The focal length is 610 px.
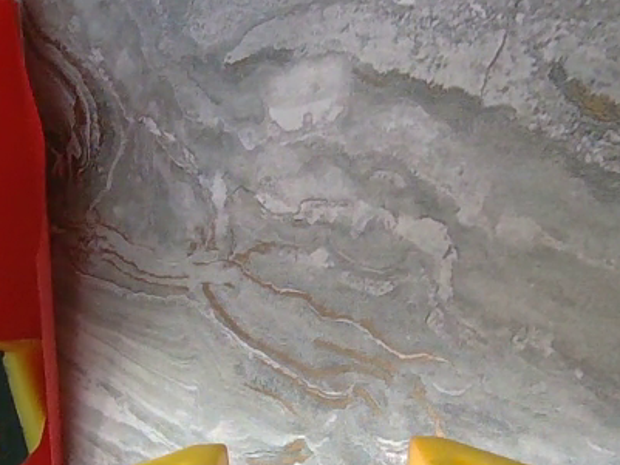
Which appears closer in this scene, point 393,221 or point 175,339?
point 393,221

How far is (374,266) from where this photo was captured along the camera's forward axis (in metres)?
0.133

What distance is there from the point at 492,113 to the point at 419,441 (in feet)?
0.201

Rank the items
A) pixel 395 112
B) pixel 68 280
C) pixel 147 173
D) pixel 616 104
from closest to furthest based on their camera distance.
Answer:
pixel 616 104 → pixel 395 112 → pixel 147 173 → pixel 68 280

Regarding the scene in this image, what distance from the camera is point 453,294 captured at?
122 millimetres

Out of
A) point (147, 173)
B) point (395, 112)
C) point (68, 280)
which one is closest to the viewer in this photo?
point (395, 112)

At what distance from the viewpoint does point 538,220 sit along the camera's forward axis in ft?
0.361

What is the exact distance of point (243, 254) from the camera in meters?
0.157

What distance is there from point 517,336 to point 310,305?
5.0 centimetres

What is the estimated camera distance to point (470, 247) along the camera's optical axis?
0.389 feet

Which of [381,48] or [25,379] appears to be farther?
[25,379]

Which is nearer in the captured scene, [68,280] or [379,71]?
[379,71]

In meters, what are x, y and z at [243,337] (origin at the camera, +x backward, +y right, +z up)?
(-0.161, -0.018, -0.028)

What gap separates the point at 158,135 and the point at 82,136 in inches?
1.51

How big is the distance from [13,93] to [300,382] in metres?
0.138

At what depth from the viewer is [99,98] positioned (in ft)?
0.617

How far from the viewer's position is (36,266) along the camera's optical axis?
0.208 metres

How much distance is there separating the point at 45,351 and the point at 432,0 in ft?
0.560

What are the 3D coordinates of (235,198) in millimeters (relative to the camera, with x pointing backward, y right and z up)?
(-157, -19, 9)

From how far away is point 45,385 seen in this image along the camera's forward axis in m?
0.204

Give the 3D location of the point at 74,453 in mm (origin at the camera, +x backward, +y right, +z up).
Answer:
(-224, -88, -83)

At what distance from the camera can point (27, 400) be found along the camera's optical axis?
0.624 feet
